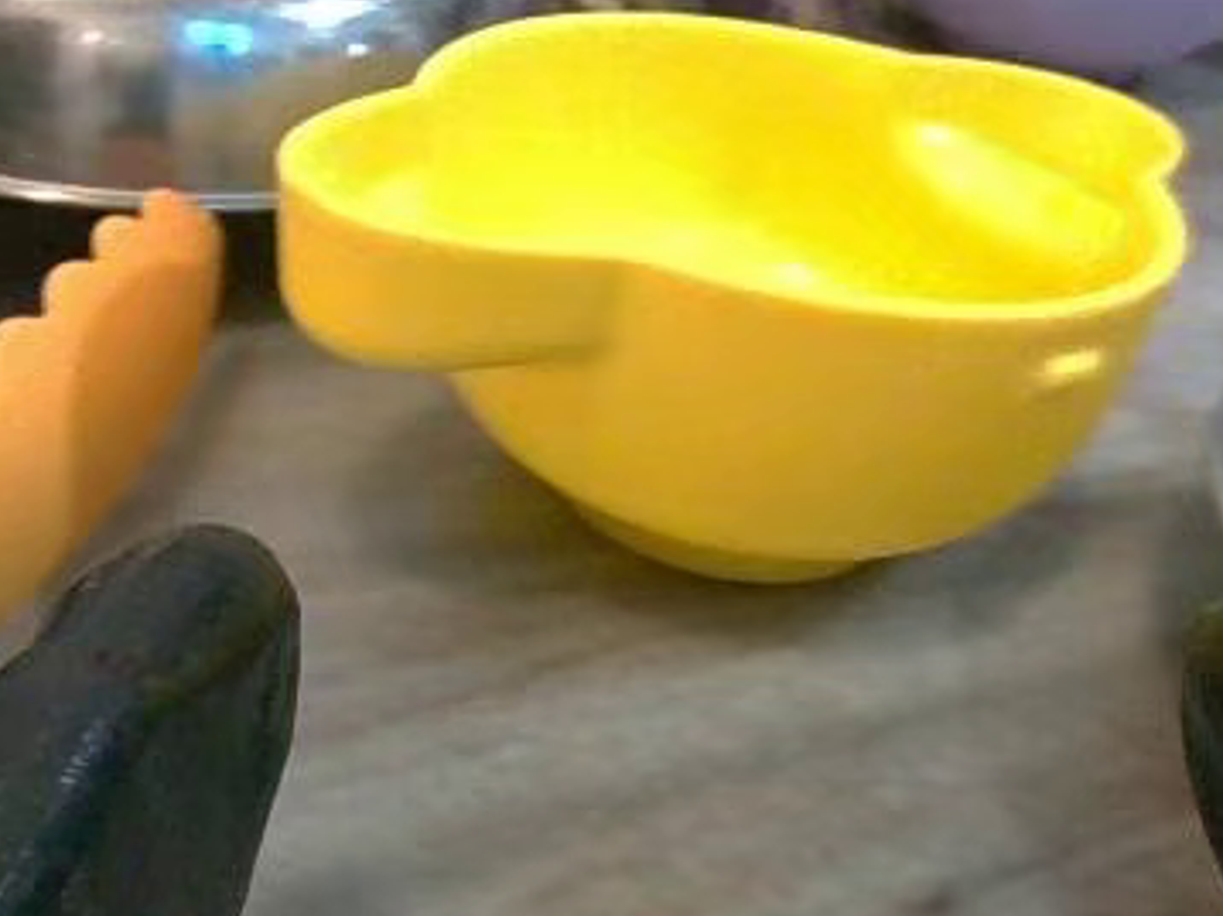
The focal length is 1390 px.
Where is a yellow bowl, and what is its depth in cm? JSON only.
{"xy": [739, 281], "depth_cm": 15.2}
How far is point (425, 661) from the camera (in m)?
0.159
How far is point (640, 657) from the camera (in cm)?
16.7
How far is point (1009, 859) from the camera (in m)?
0.150
